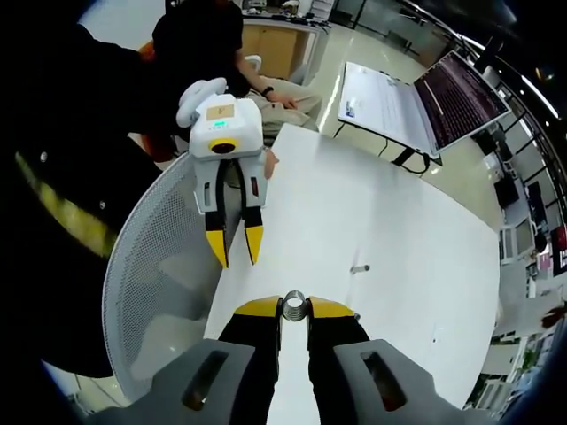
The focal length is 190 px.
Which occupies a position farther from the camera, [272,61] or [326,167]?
[272,61]

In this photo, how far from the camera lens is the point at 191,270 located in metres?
0.296

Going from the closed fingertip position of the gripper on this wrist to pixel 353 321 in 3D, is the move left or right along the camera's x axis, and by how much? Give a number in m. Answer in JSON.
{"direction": "right", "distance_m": 0.026}

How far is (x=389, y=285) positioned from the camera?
0.365 meters

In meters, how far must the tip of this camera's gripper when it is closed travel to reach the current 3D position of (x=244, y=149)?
0.147

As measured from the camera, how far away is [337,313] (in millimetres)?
84

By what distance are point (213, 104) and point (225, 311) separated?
0.327 m

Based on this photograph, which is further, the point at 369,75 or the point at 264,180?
the point at 369,75

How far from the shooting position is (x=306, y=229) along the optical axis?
0.380 meters

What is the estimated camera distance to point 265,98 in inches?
27.80

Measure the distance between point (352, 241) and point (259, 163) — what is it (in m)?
0.272

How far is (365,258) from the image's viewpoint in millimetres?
379

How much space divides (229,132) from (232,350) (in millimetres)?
149

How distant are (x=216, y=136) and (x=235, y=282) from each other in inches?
10.55

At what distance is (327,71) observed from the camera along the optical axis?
1.999 metres

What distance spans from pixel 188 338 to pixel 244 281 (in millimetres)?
173

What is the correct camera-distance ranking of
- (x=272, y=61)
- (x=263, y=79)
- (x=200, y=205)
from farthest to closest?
(x=272, y=61) > (x=263, y=79) > (x=200, y=205)

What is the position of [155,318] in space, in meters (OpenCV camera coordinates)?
(-0.226, 0.170, 0.218)

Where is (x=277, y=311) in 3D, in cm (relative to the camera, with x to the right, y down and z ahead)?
(-0.7, 5.1, 9.2)

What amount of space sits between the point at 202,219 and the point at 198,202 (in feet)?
0.361

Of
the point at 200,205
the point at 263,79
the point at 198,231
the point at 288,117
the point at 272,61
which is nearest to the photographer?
the point at 200,205

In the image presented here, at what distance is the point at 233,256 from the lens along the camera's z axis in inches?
13.39

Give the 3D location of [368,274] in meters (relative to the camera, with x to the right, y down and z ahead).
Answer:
(0.168, 0.124, 0.368)

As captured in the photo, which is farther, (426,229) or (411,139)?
(426,229)

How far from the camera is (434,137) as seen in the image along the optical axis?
31.8 centimetres

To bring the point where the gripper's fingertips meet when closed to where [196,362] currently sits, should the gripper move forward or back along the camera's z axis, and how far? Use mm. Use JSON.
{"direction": "back", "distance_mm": 83}

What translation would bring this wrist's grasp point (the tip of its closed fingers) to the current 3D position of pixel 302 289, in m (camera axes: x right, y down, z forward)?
(0.018, 0.078, 0.213)
